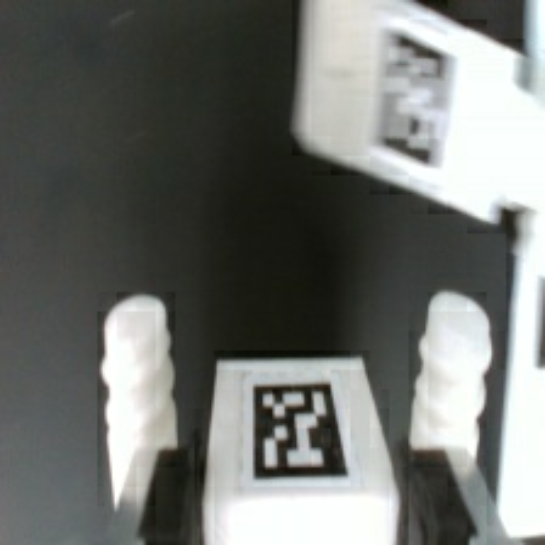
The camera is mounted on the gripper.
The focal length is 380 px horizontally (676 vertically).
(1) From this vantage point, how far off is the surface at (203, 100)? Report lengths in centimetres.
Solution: 14.6
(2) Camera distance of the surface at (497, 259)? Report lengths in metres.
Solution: 0.168
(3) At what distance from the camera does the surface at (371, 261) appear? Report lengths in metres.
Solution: 0.163
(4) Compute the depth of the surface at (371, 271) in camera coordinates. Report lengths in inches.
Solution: 6.4
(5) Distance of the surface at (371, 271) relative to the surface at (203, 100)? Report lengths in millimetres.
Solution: 79
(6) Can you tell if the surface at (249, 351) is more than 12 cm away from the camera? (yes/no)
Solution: Yes.
